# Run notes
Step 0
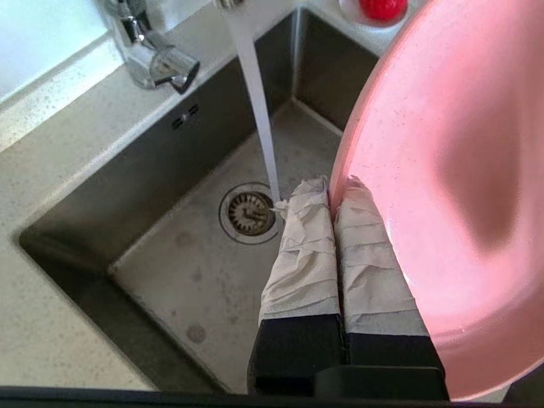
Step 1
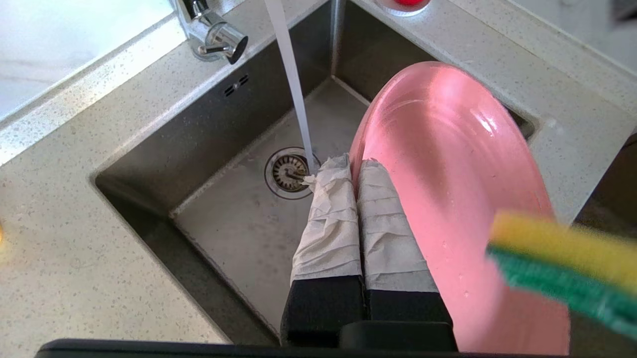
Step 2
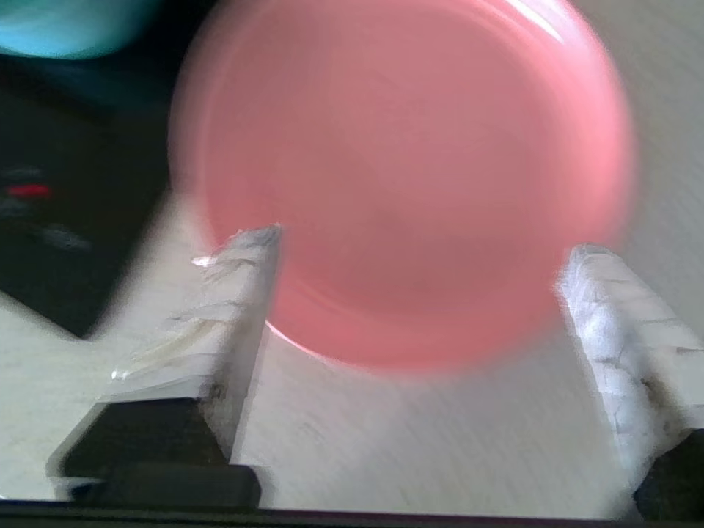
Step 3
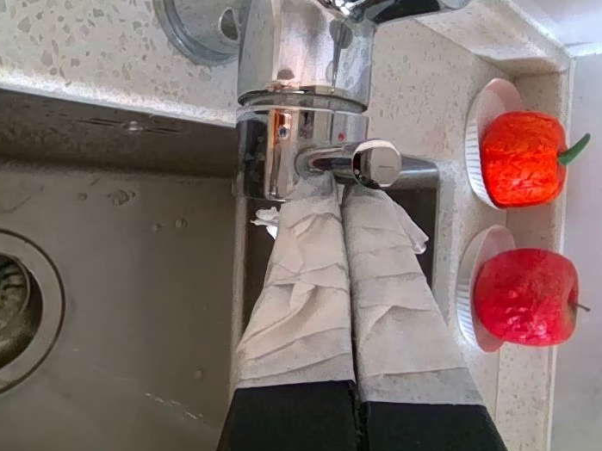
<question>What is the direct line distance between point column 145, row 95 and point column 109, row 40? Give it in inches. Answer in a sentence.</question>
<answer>I get 0.9 in.</answer>
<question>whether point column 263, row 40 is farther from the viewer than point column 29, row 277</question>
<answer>No</answer>
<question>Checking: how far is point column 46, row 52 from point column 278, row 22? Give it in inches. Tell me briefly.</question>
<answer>Just about 2.9 in.</answer>
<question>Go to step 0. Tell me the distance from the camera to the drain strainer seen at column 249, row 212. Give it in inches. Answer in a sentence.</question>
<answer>The depth is 24.0 in.</answer>
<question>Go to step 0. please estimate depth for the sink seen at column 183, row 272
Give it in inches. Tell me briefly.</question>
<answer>About 22.1 in from the camera.</answer>
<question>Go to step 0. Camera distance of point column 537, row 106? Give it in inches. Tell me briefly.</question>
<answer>Around 7.0 in.</answer>
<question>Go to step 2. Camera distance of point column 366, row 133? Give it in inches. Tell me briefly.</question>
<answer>9.4 in from the camera.</answer>
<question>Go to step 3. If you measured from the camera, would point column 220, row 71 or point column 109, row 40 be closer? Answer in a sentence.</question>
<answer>It looks like point column 109, row 40 is nearer.</answer>
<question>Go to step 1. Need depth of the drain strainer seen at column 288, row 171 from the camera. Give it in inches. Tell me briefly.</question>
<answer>Looks like 24.4 in.</answer>
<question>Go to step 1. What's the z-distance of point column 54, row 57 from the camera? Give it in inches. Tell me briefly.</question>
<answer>Estimated at 15.1 in.</answer>
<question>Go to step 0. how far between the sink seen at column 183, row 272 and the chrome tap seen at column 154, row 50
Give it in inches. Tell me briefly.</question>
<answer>Roughly 12.3 in.</answer>
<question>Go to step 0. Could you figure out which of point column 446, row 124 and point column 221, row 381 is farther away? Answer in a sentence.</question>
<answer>My answer is point column 221, row 381.</answer>
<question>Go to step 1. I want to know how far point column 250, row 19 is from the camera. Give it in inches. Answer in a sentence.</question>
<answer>I'd estimate 20.7 in.</answer>
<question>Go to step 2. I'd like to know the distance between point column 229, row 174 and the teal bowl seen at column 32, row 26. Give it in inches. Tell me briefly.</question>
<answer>About 3.7 in, straight-line.</answer>
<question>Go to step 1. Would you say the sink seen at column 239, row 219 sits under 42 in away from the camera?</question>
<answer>Yes</answer>
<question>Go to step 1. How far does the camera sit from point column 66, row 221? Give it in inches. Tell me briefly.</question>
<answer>14.8 in from the camera.</answer>
